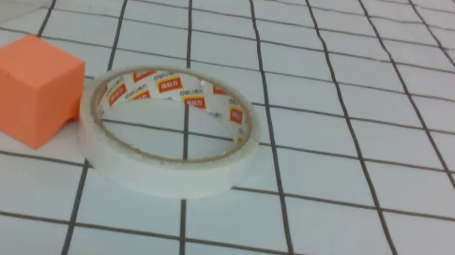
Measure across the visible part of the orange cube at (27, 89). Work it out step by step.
Real size ≈ 4.8 cm
Opposite edges: (5, 132), (51, 45)
Apparent size = √((51 − 5)² + (132 − 45)²) = 98 px
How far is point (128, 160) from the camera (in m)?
0.25
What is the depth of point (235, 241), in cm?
24.9
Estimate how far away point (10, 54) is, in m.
0.27
